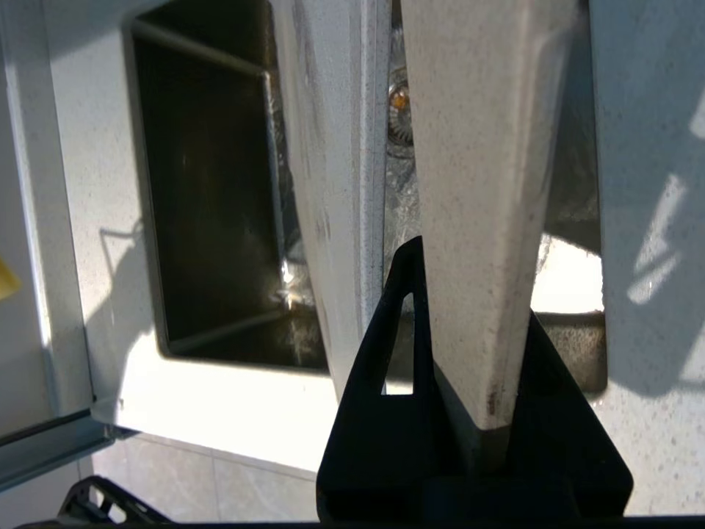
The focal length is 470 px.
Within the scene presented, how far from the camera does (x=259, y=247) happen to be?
2.365ft

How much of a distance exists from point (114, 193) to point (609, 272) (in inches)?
22.51

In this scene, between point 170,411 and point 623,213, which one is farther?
point 170,411

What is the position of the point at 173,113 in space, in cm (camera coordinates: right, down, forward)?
(-22.6, -19.2, 62.3)

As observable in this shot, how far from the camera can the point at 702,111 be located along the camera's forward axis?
267 millimetres

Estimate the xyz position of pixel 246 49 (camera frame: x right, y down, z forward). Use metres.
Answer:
(-0.146, -0.297, 0.669)

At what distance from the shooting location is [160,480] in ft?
6.986

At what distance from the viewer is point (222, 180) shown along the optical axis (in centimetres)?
67.4

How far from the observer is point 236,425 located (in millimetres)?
524

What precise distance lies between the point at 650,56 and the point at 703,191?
9.1 centimetres

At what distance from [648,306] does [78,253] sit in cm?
68.2

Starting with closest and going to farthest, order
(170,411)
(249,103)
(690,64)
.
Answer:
(690,64) → (170,411) → (249,103)

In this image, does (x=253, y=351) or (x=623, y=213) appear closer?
(x=623, y=213)

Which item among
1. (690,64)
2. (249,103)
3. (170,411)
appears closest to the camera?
(690,64)

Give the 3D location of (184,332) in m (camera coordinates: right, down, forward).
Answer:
(-0.213, 0.087, 0.626)

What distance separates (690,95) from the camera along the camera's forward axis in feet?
0.884

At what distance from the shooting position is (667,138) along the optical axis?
0.918ft

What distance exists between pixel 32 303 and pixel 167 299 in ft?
0.648

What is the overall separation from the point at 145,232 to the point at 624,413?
1.763 ft

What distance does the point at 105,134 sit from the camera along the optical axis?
2.030ft

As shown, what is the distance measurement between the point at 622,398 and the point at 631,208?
5.05 inches

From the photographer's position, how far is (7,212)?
2.115 feet
